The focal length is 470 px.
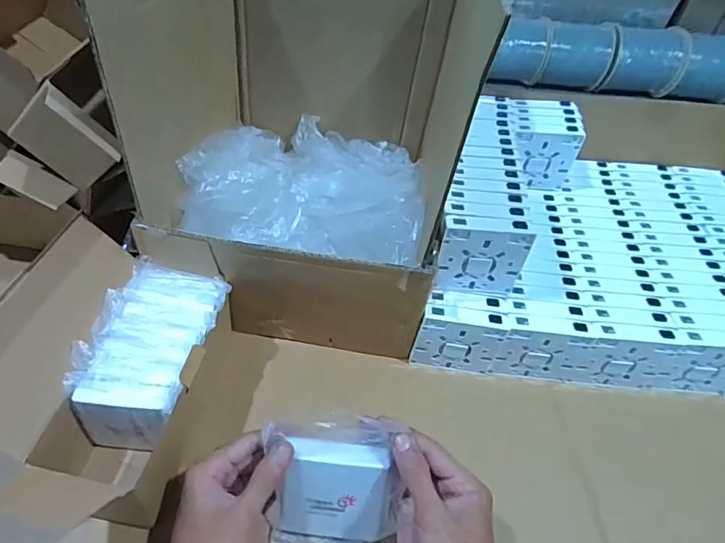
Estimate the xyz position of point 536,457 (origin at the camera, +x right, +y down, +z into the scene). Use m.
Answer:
(0.169, 0.183, 0.515)

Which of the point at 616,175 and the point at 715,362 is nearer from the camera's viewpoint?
the point at 715,362

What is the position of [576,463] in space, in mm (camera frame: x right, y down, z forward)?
(206, 187, 514)

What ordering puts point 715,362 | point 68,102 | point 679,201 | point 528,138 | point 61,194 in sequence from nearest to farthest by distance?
1. point 68,102
2. point 61,194
3. point 715,362
4. point 528,138
5. point 679,201

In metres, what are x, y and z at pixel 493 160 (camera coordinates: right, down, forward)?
(0.146, -0.129, 0.559)

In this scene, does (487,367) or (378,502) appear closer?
(378,502)

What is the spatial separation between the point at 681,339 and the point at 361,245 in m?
0.33

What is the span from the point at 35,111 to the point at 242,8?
283 millimetres

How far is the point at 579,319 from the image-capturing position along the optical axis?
531 millimetres

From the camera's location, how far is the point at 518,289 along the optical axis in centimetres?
54.8

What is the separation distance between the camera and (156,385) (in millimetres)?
396

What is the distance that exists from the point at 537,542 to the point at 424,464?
0.17 m

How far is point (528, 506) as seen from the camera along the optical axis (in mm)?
481

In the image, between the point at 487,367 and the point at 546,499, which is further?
the point at 487,367

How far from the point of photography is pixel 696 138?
729 millimetres

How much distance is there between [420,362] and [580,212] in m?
0.30

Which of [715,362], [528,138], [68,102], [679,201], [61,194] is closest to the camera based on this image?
[68,102]

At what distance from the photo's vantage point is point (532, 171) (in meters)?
0.65

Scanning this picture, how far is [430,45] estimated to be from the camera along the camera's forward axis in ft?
1.95

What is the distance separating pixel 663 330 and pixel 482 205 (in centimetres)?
22.4

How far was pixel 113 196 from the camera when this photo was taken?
0.55m

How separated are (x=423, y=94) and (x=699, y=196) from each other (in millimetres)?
401

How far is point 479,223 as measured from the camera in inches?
18.97
